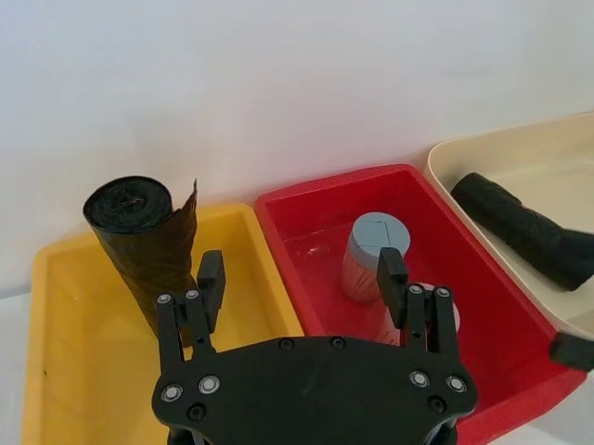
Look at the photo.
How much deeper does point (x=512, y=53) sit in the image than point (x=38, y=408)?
13.8 cm
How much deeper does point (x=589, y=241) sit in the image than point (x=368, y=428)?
29.8 cm
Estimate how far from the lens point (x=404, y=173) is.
40.6 cm
